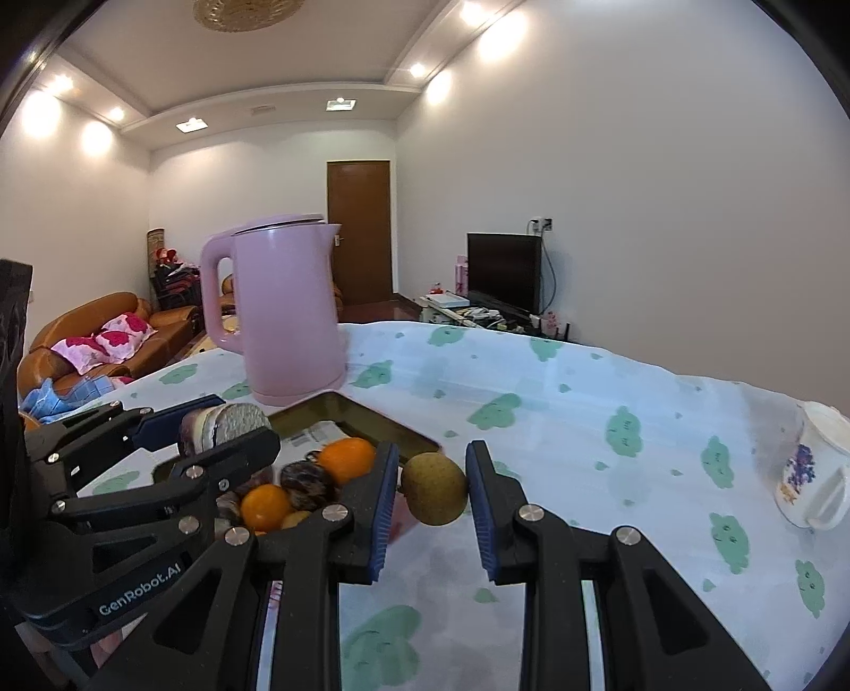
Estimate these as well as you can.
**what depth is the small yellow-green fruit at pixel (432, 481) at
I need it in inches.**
4 in.

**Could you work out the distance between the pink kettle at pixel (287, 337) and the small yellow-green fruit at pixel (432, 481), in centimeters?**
31 cm.

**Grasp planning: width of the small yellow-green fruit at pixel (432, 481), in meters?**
0.02 m.

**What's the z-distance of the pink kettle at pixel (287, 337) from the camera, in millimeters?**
356 mm.

